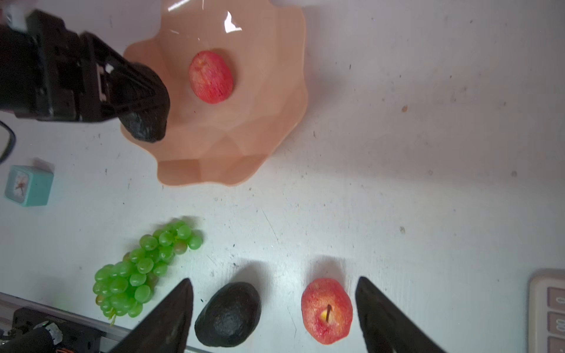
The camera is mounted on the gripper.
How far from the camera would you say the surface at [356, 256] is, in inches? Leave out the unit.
9.6
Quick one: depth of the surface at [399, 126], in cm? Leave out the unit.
24.2
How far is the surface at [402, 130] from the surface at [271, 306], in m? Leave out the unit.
0.269
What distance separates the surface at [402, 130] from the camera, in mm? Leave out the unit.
241
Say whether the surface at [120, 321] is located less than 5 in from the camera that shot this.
No.
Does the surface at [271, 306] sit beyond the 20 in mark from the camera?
No.
